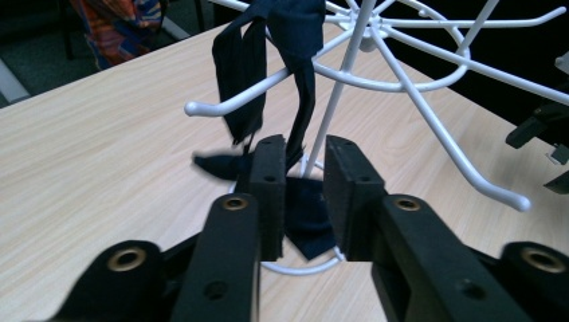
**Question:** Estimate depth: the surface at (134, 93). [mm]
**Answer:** 364 mm

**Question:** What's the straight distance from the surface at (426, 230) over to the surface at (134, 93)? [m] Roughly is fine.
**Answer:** 0.38 m

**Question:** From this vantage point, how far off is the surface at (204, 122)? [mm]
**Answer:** 353 mm

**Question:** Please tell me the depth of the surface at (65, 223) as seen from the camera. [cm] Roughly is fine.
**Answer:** 25 cm

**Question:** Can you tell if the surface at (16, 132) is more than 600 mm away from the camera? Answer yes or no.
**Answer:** No

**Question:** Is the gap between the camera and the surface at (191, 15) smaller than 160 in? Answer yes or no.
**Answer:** Yes

